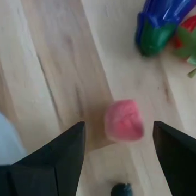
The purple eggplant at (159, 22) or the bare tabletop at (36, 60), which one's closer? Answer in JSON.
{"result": "purple eggplant"}
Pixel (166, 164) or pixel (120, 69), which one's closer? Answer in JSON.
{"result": "pixel (166, 164)"}
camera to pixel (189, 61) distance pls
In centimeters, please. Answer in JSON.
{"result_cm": 11.8}
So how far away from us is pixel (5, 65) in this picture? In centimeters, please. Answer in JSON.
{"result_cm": 13.6}
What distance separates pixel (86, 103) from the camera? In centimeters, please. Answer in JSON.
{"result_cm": 13.3}
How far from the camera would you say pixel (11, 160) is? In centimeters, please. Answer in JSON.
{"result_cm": 13.1}
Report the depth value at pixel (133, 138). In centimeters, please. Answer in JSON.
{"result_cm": 12.2}
